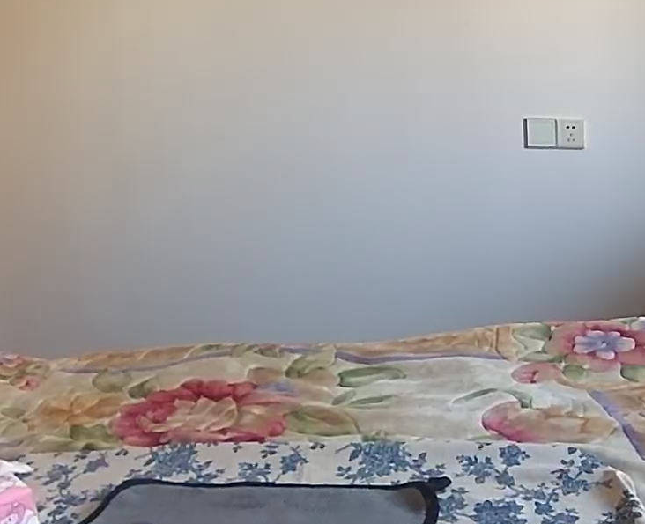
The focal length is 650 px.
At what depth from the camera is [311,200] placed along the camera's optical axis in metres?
1.829

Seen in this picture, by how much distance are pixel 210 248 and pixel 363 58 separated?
0.692 m

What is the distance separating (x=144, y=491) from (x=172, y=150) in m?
1.430

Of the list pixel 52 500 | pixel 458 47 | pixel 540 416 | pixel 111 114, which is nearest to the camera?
pixel 52 500

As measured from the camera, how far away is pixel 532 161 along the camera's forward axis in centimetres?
173.4

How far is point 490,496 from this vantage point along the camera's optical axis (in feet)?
1.753

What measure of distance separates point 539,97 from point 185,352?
1195 mm

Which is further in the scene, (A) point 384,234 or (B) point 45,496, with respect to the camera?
(A) point 384,234

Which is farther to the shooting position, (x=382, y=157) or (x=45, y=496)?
(x=382, y=157)

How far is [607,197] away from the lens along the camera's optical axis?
171.3 cm

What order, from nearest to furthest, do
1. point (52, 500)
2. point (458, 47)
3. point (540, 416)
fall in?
point (52, 500) < point (540, 416) < point (458, 47)

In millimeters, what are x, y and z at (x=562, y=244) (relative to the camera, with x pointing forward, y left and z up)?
(1745, -666, 63)

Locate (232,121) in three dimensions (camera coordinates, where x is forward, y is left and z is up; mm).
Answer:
(1833, 259, 407)

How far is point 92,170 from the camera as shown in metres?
1.904

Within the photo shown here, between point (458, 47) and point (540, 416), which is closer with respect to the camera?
point (540, 416)

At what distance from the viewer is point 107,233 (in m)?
1.922

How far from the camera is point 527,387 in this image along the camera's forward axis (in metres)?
0.876

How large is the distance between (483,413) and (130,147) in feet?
4.744

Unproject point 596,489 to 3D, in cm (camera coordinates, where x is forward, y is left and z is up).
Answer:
(52.2, -24.6, -19.9)

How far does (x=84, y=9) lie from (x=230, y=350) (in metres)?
1.340

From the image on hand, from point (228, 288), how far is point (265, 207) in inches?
10.17

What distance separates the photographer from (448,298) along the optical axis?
180.6 cm

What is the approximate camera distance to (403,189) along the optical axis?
1791mm
